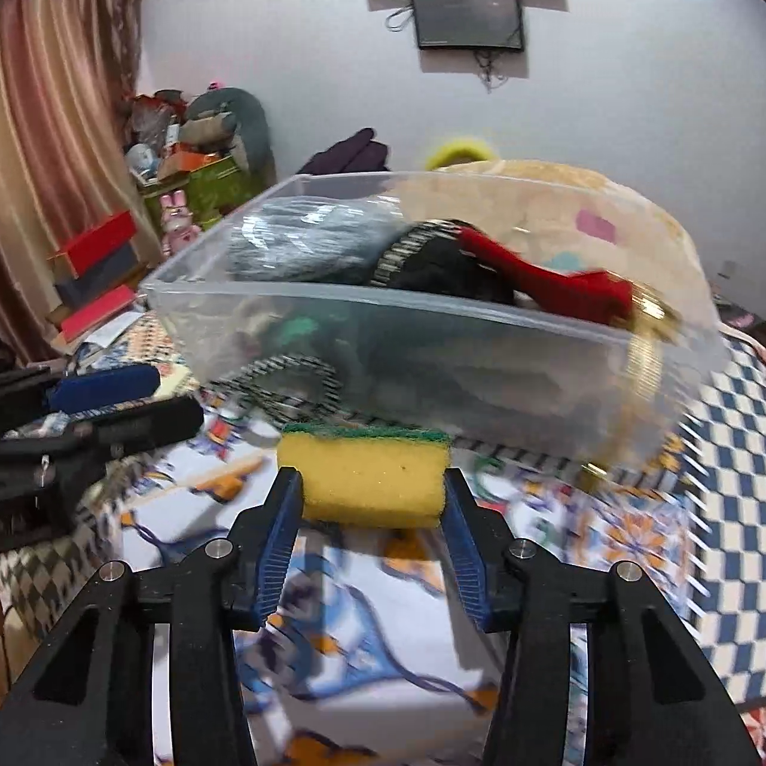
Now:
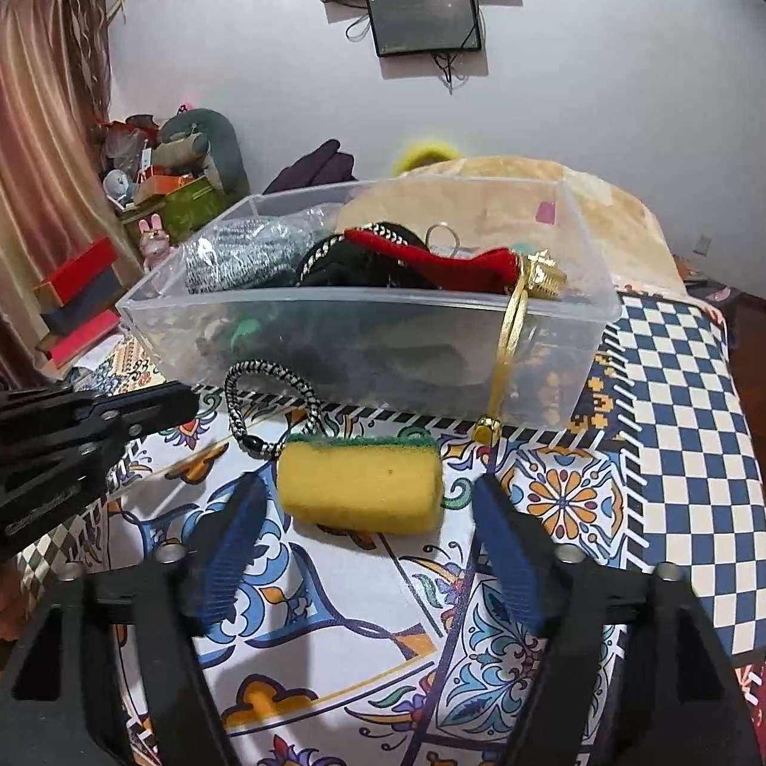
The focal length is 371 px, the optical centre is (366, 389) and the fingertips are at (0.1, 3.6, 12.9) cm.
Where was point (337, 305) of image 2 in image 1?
[421, 314]
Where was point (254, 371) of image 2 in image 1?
[292, 370]
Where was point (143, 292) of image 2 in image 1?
[174, 272]
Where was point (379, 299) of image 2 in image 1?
[476, 314]
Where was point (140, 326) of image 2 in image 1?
[168, 310]
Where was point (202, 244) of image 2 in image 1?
[251, 223]
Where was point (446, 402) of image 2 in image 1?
[520, 431]
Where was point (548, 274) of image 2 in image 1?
[663, 311]
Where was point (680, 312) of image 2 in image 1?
[733, 347]
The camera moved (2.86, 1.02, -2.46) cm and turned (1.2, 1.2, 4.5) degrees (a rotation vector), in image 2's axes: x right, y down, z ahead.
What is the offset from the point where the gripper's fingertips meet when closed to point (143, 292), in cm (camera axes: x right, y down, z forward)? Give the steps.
Match in image 1: (174, 272)
Lens distortion: too large to triangulate
Depth by eye ≈ 19.6 cm
Right of the camera ≈ -14.0 cm
Down from the camera ≈ -6.1 cm
From the fingertips = (right, down, depth) - fingertips = (-14.0, -6.1, 19.6) - (0.1, 3.6, 12.9) = (-14.1, -9.7, 6.7) cm
Between the fingers? no
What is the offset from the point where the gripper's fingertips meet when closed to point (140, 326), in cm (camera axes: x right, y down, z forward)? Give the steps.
Match in image 1: (168, 310)
Lens distortion: too large to triangulate
Depth by eye ≈ 19.1 cm
Right of the camera ≈ -13.6 cm
Down from the camera ≈ -3.8 cm
From the fingertips = (right, down, depth) - fingertips = (-13.6, -3.8, 19.1) - (0.1, 3.6, 12.9) = (-13.7, -7.4, 6.2) cm
Between the fingers? no
